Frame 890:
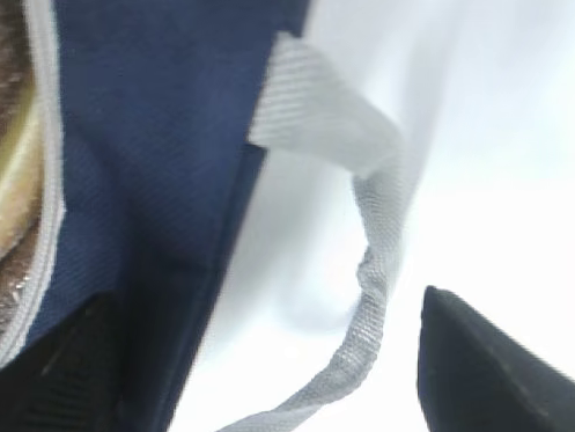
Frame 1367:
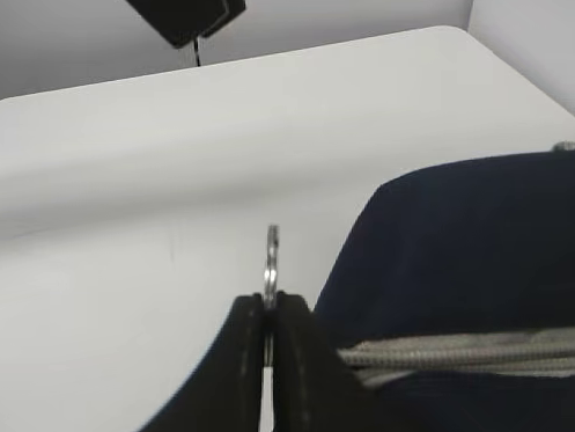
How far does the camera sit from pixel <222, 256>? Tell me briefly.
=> Approximately 48.1 cm.
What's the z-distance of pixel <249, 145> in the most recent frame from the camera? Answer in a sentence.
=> Pixel <249, 145> in the most recent frame sits about 61.0 cm away.
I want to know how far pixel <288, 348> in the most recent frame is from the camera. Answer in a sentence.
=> I'd estimate 9.3 cm.
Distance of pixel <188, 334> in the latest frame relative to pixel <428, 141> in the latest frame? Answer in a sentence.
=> They're about 33.1 cm apart.
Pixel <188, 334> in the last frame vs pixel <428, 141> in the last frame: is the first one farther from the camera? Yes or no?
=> No
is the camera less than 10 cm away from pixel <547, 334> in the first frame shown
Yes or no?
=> No
